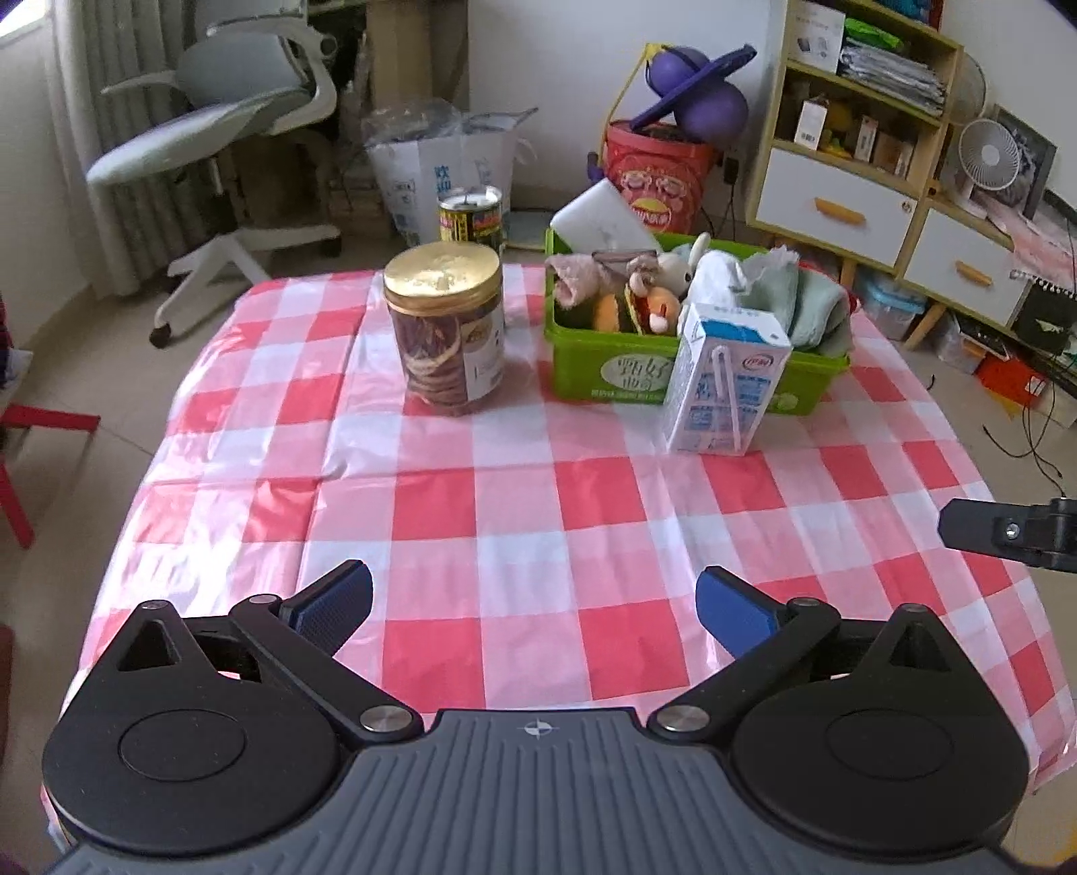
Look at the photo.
If the red drum near (657, 182) is tapped gently on its left side as the camera sees it, so it shifts a bit, are the gold-lidded jar near (448, 337) and the red drum near (657, 182) further apart or closer together afterwards?
Answer:
Further apart
Pulling the mint towel near (808, 303) to centre it in the picture: is the trailing edge its left or right side?
Answer:
Right
If a sonar at the camera pinged, whose echo would come back first, the drink can near (472, 216) or the office chair near (223, 115)?
Answer:
The drink can
From the camera's view, would pushing the drink can near (472, 216) on its left side make it slide toward the red drum near (657, 182)?
Answer:
Yes
If you covered the half of the photo that does show the office chair near (223, 115), which half would stay visible, right or left?
Answer:
Right
If someone behind the camera can't find the office chair near (223, 115), should I say check to the right or left of the white foam block near (603, 219)?
Answer:
Left
